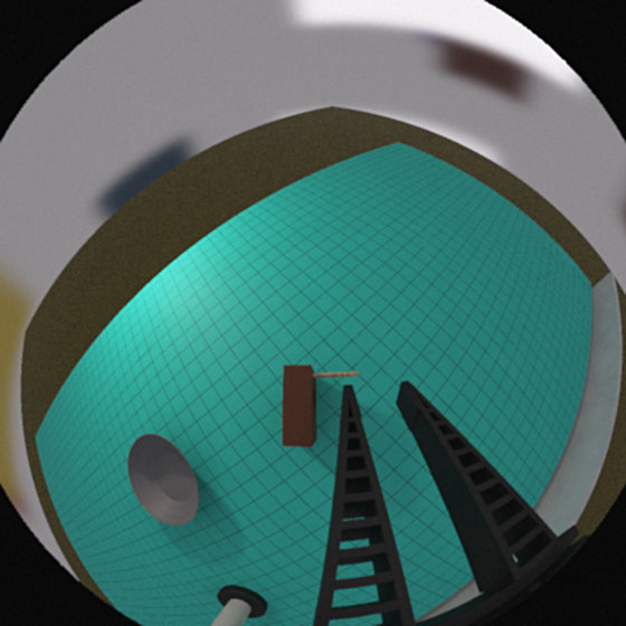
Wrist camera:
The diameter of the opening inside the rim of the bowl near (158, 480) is 15.9 centimetres.
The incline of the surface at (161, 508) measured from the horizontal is 49 deg.
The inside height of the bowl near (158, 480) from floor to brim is 3.9 centimetres.
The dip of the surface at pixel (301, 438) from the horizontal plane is 0 deg.
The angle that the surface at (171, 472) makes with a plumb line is 90 deg.
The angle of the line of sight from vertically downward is 27 deg.
